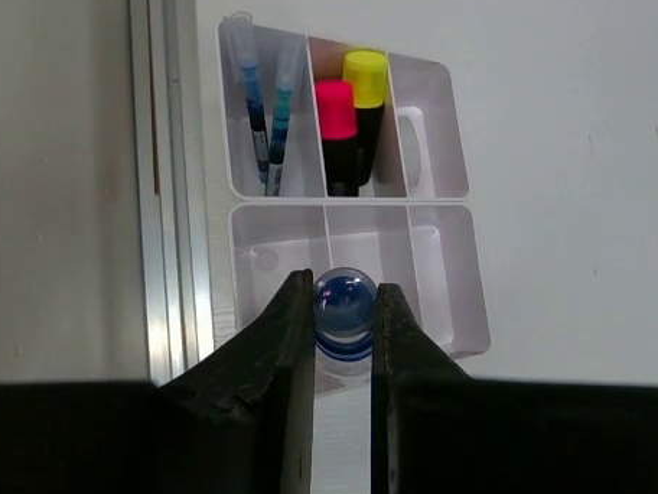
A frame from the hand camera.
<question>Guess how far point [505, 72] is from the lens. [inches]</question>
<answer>about 17.5 inches</answer>
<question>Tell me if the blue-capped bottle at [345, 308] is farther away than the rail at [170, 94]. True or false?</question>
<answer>false</answer>
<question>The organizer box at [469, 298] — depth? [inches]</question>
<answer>about 14.3 inches</answer>
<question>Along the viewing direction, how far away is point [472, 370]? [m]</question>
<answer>about 0.407 meters</answer>
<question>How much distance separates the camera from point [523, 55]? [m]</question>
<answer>about 0.449 meters</answer>
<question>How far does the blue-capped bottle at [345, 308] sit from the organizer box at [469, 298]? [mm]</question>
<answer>about 240 millimeters</answer>
